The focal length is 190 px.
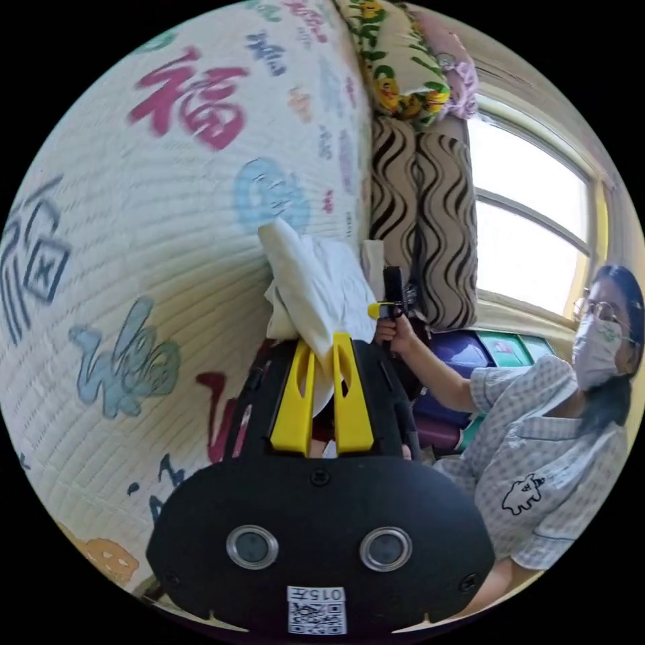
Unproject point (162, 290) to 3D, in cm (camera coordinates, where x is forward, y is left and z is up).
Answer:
(9.4, 10.7, 2.5)

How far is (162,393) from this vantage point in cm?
10.4

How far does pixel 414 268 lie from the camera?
829 mm

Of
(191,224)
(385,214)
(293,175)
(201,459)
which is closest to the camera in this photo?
(191,224)

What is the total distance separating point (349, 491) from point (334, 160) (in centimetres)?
42.3

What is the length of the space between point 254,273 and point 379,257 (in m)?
0.671

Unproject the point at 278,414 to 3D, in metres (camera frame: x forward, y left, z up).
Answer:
(0.071, 0.019, -0.034)

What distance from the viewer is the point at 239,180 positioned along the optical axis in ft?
0.395

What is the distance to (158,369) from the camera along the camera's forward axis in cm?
10.0

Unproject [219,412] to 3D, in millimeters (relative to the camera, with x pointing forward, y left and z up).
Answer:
(164, 109, -86)

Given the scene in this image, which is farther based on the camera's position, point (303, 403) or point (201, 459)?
point (201, 459)

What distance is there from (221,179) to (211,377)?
0.169 m

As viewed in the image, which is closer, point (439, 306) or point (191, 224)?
point (191, 224)

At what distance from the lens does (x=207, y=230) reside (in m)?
0.113

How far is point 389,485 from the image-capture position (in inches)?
1.65

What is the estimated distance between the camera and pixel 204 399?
145 mm

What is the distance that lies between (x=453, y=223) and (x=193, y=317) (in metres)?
0.972

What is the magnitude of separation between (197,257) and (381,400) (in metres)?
0.148

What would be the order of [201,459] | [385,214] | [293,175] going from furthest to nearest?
[385,214]
[293,175]
[201,459]

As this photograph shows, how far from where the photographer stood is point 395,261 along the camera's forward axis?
787 millimetres

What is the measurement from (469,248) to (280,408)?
1.013 metres

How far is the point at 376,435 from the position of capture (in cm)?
6.2
